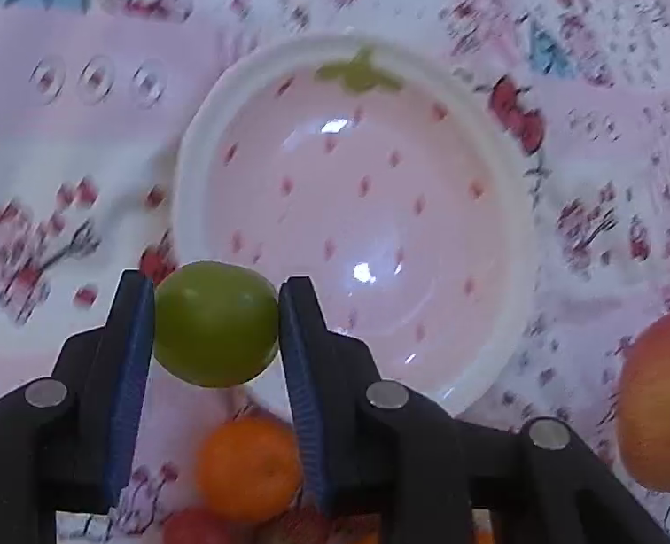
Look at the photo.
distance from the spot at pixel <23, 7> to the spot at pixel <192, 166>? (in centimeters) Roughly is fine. Around 10 cm, point to point.
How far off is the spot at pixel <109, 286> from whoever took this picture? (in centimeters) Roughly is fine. I'd estimate 21 cm.
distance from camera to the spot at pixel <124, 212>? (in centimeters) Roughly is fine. Maybe 21 cm.
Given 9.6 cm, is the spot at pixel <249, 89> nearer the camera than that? No
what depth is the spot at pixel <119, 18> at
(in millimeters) Approximately 206 mm.
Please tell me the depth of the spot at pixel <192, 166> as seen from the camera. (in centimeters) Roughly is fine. Looks like 22 cm.
